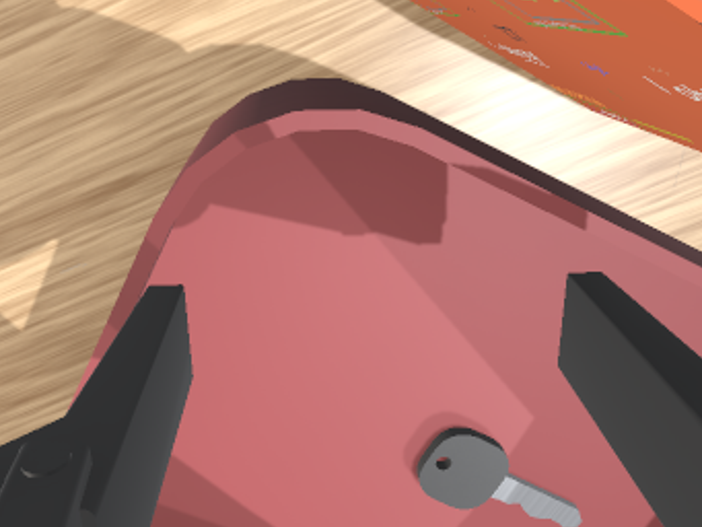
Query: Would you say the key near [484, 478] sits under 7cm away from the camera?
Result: Nope.
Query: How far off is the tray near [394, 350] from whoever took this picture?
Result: Somewhere near 16.0cm.
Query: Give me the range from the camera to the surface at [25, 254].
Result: Roughly 14.4cm from the viewpoint.
